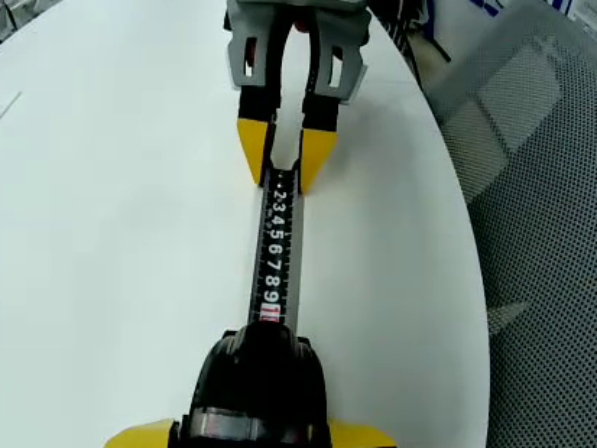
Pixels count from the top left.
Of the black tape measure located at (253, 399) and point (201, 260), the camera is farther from point (201, 260).
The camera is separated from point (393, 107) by 0.295 metres.
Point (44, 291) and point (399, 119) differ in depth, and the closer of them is point (44, 291).
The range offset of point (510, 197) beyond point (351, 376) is 0.066 metres.
